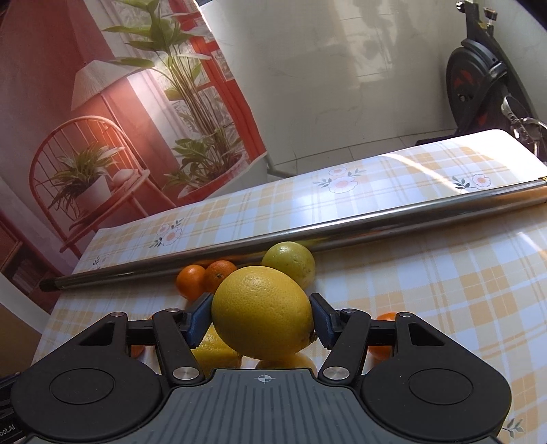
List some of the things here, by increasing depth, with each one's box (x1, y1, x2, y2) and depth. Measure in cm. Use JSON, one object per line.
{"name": "yellow lemon", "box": [212, 266, 313, 359], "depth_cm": 11.0}
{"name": "yellow lemon", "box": [192, 324, 242, 377], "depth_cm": 17.3}
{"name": "yellow lemon", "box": [261, 241, 316, 289], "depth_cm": 21.6}
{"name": "metal pole", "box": [40, 178, 547, 291], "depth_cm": 23.2}

